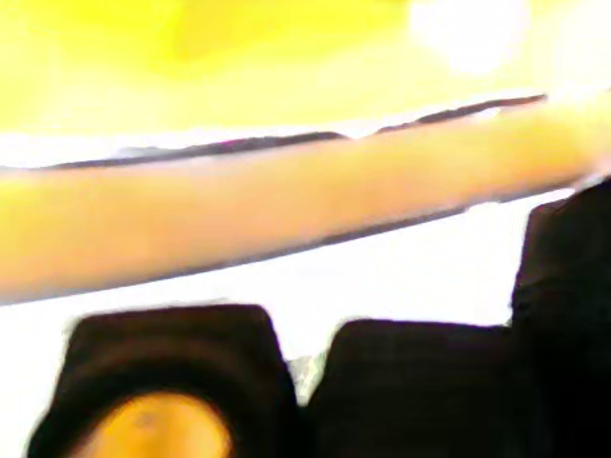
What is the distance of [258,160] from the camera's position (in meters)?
0.12

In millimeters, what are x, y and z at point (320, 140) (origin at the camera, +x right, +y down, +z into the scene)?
(3, -15, 125)

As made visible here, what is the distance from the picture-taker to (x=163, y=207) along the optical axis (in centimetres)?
11.5

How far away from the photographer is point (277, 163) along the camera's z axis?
12.3 centimetres

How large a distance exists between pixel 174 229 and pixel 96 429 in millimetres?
51

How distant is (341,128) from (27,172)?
0.05 m

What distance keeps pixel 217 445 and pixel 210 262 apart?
55 millimetres

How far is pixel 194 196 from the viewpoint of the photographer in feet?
0.39

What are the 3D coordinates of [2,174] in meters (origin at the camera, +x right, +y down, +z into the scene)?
(-0.036, -0.007, 0.103)

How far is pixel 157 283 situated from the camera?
11.3cm

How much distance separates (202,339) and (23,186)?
0.04 metres

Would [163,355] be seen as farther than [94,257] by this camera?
No

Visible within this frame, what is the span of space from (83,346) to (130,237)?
0.04 m

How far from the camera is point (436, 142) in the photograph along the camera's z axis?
0.429ft

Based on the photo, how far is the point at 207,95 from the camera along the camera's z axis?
10.3 centimetres

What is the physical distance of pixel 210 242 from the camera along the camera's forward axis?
0.12 m

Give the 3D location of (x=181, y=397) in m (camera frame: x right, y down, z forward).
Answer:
(-0.010, 0.014, 0.067)

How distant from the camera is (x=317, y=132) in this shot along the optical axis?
0.409 ft
